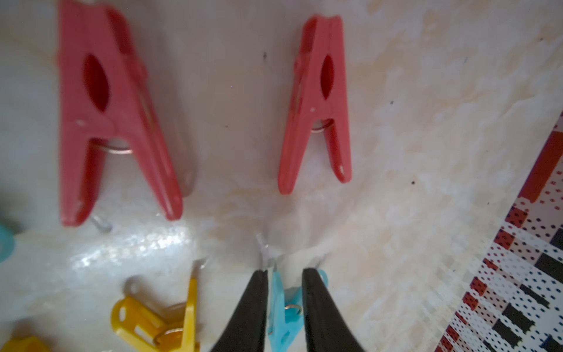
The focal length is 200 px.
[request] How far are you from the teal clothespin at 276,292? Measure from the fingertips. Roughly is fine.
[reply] 1 cm.
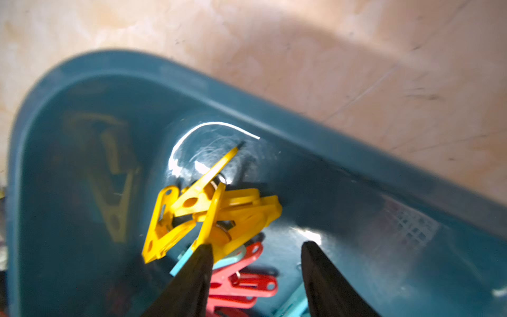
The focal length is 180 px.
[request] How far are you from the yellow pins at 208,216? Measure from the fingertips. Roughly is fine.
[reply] 3 cm.
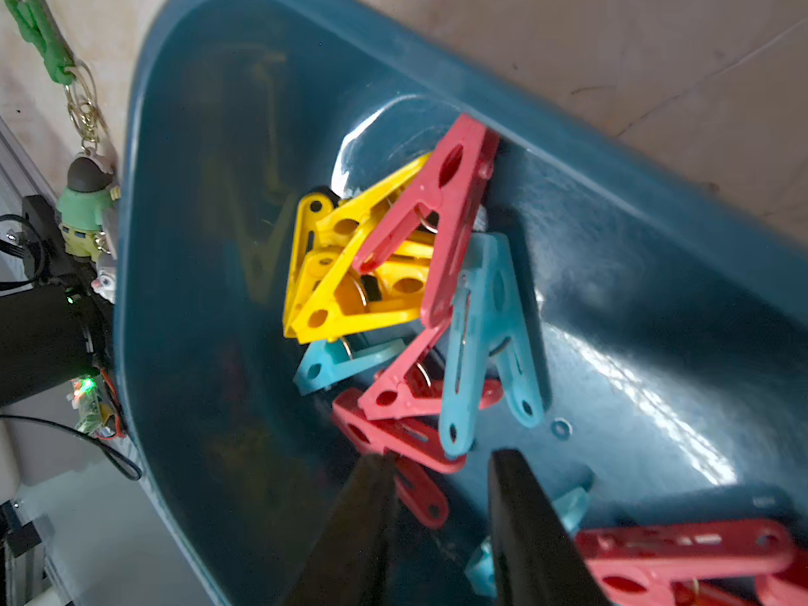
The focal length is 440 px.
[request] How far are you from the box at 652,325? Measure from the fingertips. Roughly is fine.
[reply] 7 cm.
